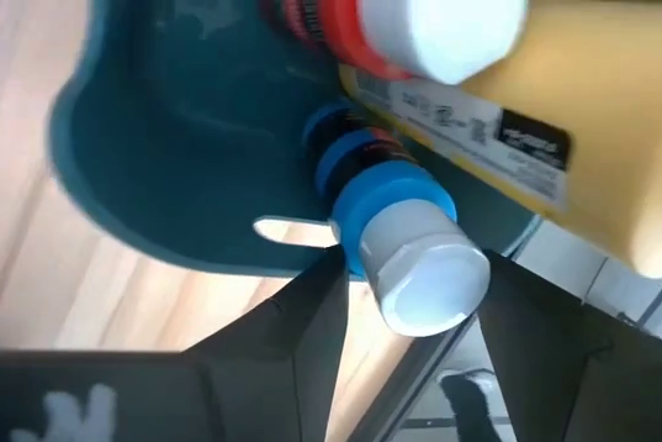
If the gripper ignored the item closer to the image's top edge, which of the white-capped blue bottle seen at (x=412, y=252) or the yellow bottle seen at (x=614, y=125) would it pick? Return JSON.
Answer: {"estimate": "the white-capped blue bottle"}
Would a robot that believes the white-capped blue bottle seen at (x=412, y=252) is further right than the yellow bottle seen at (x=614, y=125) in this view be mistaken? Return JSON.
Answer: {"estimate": "yes"}
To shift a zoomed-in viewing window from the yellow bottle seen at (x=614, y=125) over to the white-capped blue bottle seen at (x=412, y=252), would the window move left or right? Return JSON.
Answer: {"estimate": "left"}
